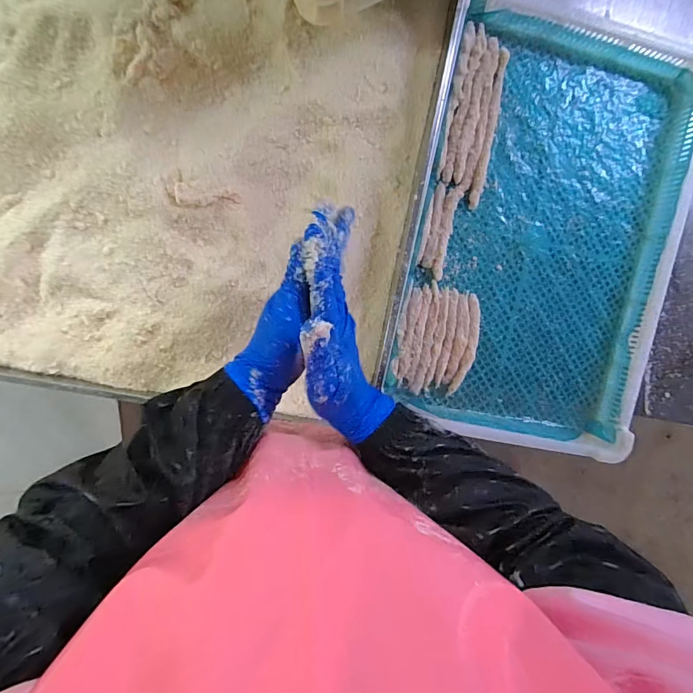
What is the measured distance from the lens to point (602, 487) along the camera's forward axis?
1827 mm

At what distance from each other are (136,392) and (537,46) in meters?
0.73

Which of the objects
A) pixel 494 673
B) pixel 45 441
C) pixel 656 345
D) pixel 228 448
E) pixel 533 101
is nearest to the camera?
pixel 494 673

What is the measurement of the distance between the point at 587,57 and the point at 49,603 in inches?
32.23

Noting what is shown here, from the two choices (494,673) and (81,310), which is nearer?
(494,673)

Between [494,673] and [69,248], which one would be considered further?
[69,248]

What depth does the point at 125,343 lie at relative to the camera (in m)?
0.51

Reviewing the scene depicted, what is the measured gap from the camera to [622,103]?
54.6cm

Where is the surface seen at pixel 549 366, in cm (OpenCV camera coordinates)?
(31.7, 2.9, 60.5)

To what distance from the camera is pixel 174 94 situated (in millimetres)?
501

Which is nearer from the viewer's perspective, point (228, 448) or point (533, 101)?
point (228, 448)

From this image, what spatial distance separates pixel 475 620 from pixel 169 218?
0.50 metres

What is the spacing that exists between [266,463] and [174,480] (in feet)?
0.22

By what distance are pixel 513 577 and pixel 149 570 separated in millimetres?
264

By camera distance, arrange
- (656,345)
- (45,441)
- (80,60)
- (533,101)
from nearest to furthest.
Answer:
(80,60), (533,101), (656,345), (45,441)

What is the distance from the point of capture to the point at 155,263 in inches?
20.21

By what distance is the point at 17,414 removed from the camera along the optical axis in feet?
4.76

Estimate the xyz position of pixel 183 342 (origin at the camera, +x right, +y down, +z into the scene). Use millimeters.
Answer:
(-209, -7, 526)

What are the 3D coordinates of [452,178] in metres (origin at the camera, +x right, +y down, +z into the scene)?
(0.152, -0.240, 0.542)

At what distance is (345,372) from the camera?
332 mm

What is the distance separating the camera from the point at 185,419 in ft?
1.08

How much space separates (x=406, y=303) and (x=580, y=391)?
12.49 inches

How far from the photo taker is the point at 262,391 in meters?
0.35
